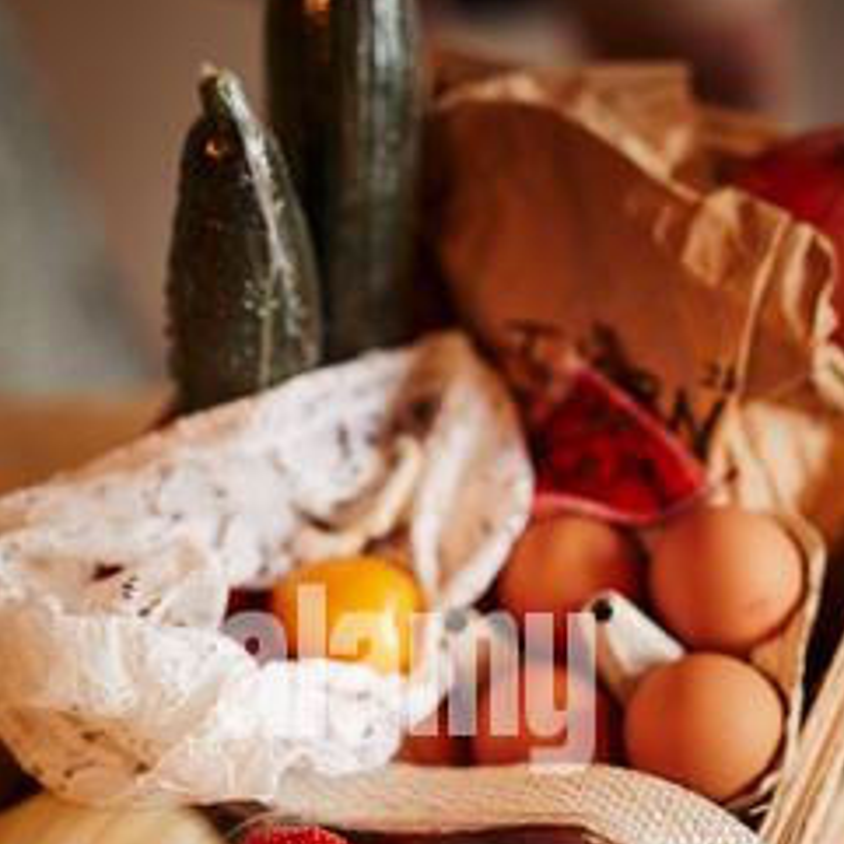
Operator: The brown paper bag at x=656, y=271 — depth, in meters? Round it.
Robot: Around 0.69m.
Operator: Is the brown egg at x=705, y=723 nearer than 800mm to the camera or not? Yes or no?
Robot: Yes.
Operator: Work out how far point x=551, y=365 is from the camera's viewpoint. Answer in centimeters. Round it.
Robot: Around 72cm.
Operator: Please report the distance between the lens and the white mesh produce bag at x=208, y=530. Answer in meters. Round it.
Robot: Around 0.67m.
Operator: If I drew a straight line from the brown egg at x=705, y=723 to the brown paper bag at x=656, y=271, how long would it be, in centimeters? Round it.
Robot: Around 16cm.
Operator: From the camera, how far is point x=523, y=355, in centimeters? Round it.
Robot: Around 73cm.
